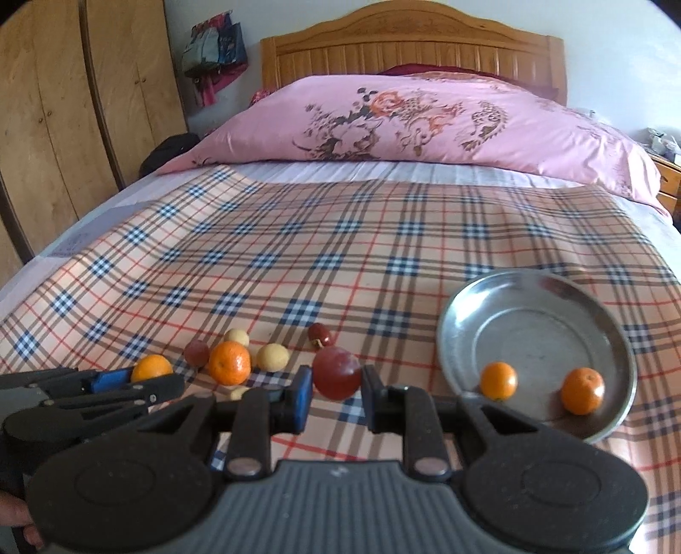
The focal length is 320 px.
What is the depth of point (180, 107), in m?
1.914
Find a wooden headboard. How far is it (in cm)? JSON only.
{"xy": [381, 35], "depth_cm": 141.7}
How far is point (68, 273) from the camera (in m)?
0.398
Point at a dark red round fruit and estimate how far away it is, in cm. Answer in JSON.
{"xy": [336, 370], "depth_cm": 13.5}
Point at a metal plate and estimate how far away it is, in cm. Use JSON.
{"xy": [533, 320], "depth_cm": 29.7}
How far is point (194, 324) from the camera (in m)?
0.366
